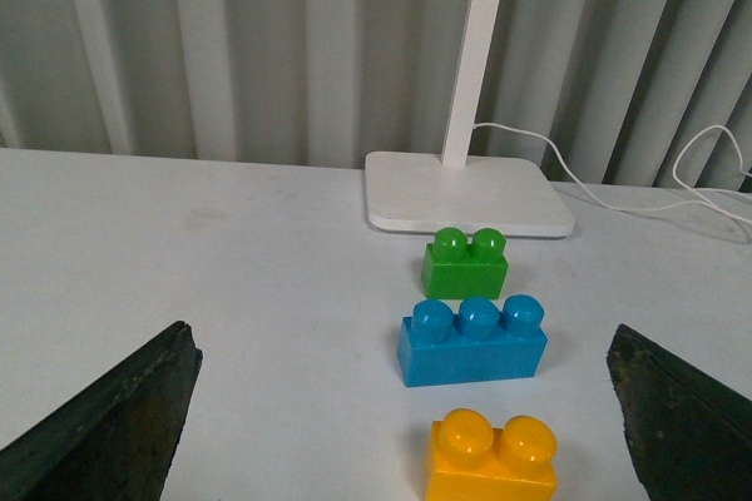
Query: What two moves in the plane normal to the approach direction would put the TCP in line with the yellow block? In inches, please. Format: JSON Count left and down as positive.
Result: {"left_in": -2.5, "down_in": 6.2}
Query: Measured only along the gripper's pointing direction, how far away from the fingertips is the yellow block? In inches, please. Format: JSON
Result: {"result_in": 3.5}
